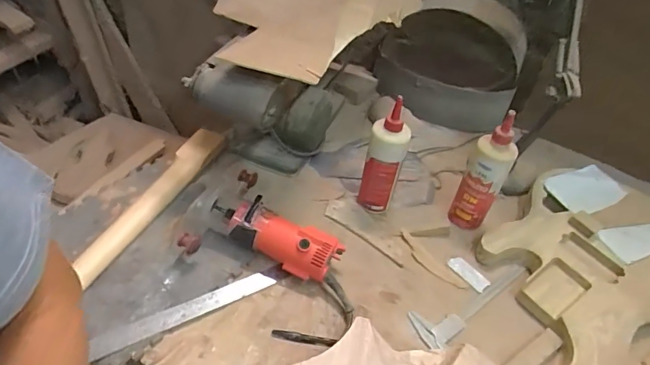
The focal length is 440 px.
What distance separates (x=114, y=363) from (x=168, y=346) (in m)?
0.068

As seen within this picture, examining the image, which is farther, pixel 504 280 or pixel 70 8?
pixel 70 8

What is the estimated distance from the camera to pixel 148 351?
1.983 feet

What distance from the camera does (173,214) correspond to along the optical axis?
75.4 cm

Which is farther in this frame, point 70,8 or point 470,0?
point 70,8

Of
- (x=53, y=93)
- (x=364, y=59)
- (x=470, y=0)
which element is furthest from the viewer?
(x=53, y=93)

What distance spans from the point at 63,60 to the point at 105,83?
0.568ft

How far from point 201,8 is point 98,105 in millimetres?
581

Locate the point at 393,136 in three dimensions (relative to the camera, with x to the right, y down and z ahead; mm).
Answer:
(112, -75, 719)

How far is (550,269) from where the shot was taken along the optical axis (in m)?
0.739

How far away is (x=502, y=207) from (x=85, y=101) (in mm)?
1481

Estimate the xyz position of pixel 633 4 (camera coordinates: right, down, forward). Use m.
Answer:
(0.578, -0.334, 0.832)

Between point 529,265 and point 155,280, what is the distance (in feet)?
2.031

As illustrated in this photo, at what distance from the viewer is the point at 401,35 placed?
1138mm

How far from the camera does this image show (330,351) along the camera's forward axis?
58.8cm

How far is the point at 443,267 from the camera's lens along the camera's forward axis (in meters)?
0.758

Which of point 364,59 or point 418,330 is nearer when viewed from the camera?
point 418,330

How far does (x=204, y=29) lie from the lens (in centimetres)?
133.4

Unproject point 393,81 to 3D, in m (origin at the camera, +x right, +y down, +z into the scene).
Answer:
(0.160, -0.237, 1.040)

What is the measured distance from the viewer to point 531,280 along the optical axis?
0.724m

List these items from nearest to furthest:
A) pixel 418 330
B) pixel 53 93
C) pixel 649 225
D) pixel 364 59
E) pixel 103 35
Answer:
pixel 418 330 < pixel 649 225 < pixel 364 59 < pixel 103 35 < pixel 53 93

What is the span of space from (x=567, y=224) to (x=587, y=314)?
0.590 feet

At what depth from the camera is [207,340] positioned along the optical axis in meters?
0.628
